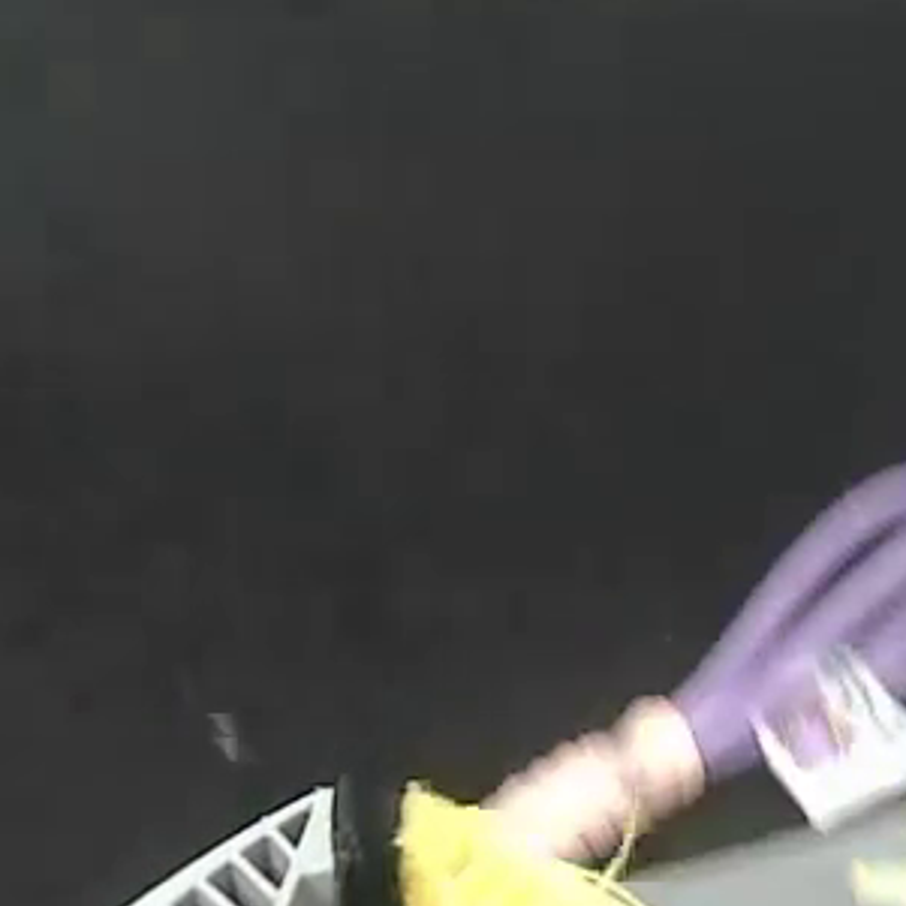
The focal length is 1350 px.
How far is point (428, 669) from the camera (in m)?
0.258
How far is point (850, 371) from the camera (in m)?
0.308
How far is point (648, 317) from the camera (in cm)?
31.3
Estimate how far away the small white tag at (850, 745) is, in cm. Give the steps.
Real size: about 2.6 cm
Edges: (807, 686), (891, 800)
Size in pixels = sqrt((891 - 807)^2 + (800 - 686)^2) = 142 px
Distance = focal length * real size / size in pixels = 1350 * 2.6 / 142 = 24.7 cm
